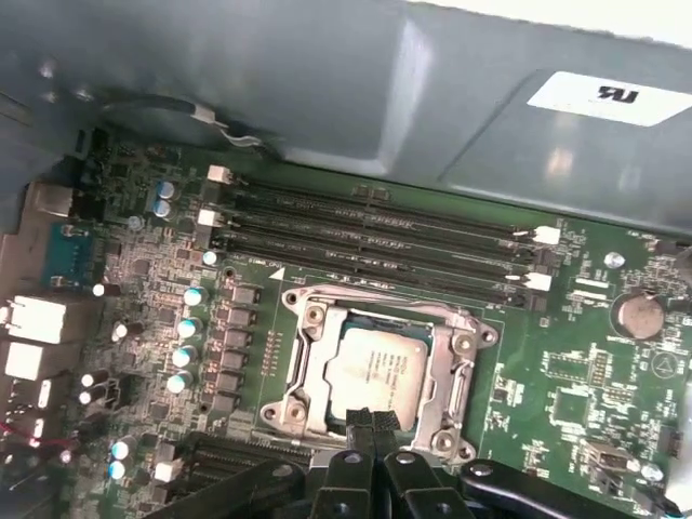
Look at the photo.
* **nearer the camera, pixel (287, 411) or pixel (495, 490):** pixel (495, 490)
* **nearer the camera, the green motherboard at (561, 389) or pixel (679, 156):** pixel (679, 156)
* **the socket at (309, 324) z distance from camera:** 20.1 centimeters
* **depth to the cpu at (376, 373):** 19.8 centimeters
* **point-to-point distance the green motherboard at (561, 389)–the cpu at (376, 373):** 9.0 centimeters
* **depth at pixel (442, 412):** 19.8 centimeters
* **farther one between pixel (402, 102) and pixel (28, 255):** pixel (28, 255)
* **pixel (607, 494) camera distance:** 20.2 centimeters
